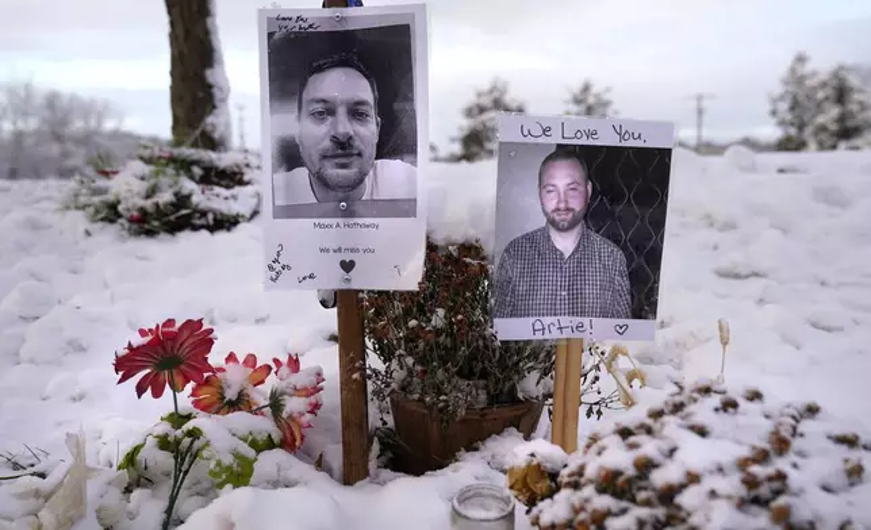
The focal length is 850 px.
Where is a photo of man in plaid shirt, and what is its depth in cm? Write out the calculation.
Position in the image: (561, 256)
Endpoints: (560, 315), (564, 150)
Size in the image = √((564 - 560)² + (315 - 150)²) = 165 px
Actual size ≈ 20.8 cm
Depth = focal length × actual size / size in the image = 850 × 20.8 / 165 = 107.2 cm
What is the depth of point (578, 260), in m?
1.073
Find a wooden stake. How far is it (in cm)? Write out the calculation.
Position in the image: (353, 388)
Endpoints: (348, 290), (357, 482)
Size in the image = √((357 - 348)² + (482 - 290)²) = 192 px
Actual size ≈ 25.8 cm
Depth = focal length × actual size / size in the image = 850 × 25.8 / 192 = 114.2 cm
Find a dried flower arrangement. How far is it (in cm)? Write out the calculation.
Position in the image: (449, 340)
Endpoints: (364, 292), (540, 398)
Size in the image = √((540 - 364)² + (398 - 292)²) = 205 px
Actual size ≈ 28.2 cm
Depth = focal length × actual size / size in the image = 850 × 28.2 / 205 = 116.9 cm
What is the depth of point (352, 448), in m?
1.149
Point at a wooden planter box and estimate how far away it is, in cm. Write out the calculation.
Position in the image: (457, 433)
Endpoints: (399, 442), (540, 414)
Size in the image = √((540 - 399)² + (442 - 414)²) = 144 px
Actual size ≈ 20.0 cm
Depth = focal length × actual size / size in the image = 850 × 20.0 / 144 = 118.1 cm
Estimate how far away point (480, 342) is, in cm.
116.9
